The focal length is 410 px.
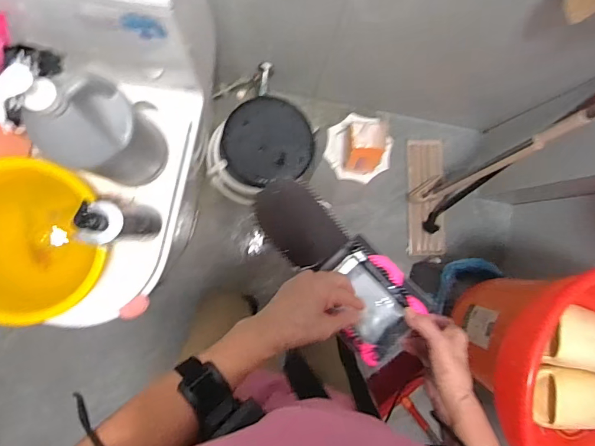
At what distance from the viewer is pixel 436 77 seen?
118.4cm

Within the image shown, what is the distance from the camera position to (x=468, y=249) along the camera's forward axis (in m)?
1.34

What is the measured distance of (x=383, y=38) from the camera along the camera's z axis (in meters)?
1.18

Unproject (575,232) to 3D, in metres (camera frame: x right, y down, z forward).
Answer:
(0.724, 0.025, 1.033)

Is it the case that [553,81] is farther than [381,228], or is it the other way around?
[381,228]

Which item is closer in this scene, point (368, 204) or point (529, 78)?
point (529, 78)

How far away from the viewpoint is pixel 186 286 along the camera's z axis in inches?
49.94

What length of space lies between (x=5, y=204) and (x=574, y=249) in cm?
131.2

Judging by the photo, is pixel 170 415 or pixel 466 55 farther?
pixel 466 55

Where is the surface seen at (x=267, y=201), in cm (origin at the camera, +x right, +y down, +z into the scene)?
(-3.6, -2.7, 50.4)

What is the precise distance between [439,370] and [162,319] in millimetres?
932

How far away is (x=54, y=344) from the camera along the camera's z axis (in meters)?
1.26

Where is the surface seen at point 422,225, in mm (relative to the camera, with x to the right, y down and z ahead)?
(409, 7, 1312)

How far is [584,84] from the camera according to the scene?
2.804 ft

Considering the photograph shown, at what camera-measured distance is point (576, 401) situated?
25.39 inches

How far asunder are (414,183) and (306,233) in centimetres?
90.5

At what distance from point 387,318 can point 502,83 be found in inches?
31.81

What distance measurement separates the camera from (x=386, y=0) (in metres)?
1.09

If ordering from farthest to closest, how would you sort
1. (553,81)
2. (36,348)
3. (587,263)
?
(36,348) → (587,263) → (553,81)

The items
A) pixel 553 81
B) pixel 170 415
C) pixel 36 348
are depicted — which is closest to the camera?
pixel 170 415

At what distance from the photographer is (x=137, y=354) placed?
1169mm

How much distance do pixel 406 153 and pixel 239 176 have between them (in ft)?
1.87

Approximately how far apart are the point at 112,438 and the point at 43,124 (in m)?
0.41
